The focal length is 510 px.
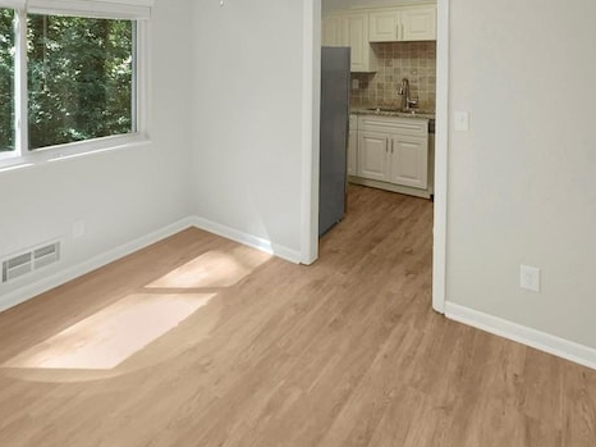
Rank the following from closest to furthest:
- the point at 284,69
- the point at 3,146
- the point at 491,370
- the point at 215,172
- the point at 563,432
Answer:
the point at 563,432 → the point at 491,370 → the point at 3,146 → the point at 284,69 → the point at 215,172

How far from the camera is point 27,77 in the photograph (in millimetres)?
3338

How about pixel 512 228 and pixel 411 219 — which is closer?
pixel 512 228

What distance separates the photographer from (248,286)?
12.1ft

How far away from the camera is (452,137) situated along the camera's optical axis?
122 inches

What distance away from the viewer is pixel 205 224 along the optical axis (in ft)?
15.8

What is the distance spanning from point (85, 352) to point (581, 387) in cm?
258

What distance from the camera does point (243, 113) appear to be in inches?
167

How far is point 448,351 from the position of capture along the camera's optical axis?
116 inches

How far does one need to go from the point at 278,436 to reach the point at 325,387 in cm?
42

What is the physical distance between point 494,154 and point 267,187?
1.88 metres

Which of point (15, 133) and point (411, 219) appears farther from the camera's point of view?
point (411, 219)

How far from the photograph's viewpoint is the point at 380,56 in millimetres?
6521

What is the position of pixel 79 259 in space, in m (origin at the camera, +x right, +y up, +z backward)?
(-1.66, -0.27, -3.81)

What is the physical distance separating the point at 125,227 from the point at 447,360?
8.87 feet

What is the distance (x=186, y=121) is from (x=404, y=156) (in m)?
2.68

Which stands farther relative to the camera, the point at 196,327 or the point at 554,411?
the point at 196,327

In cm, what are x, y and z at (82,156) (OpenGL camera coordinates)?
(-161, 50, -371)

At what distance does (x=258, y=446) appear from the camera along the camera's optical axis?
2172 millimetres

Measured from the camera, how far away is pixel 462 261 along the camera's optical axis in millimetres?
3222

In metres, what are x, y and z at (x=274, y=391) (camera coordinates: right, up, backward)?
(-0.12, -0.82, -2.54)

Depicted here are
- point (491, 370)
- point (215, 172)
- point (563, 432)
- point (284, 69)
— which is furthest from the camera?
point (215, 172)

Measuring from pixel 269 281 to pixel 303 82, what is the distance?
59.0 inches
